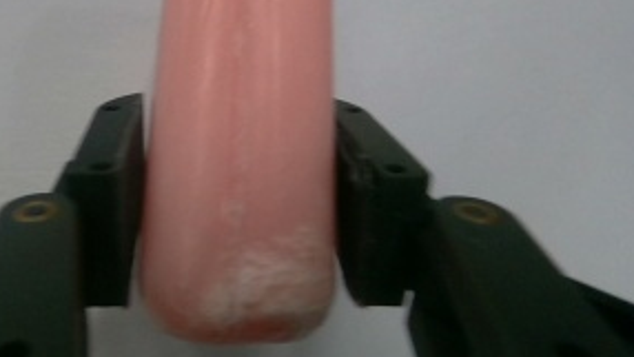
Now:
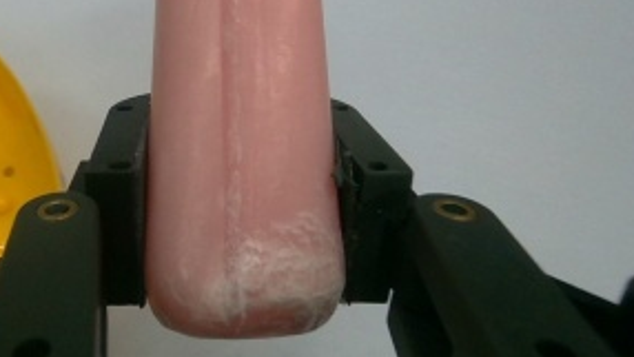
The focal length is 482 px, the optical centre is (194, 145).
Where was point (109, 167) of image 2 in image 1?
on the gripper
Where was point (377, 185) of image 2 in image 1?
on the gripper
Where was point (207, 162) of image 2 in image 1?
moved
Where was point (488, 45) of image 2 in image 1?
out of view
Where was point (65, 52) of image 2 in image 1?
out of view
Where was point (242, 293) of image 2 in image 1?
moved
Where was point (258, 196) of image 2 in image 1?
moved
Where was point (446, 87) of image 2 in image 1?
out of view
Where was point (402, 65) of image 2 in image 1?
out of view
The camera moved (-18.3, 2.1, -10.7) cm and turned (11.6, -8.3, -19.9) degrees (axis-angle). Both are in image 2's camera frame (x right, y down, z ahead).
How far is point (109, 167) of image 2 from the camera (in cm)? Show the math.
In image 1: it moves with the camera, so can't triangulate
Depth by eye ≈ 8.2 cm
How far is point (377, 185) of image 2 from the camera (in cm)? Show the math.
In image 1: it moves with the camera, so can't triangulate
Depth by eye ≈ 7.8 cm
